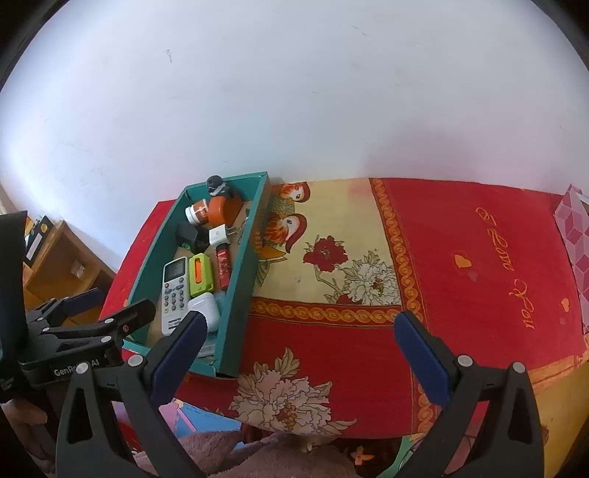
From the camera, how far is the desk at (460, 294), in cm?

24.9

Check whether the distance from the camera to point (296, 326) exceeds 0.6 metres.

no

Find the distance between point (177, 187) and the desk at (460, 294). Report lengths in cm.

62.1

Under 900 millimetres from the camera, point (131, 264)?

yes

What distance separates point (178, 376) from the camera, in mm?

70

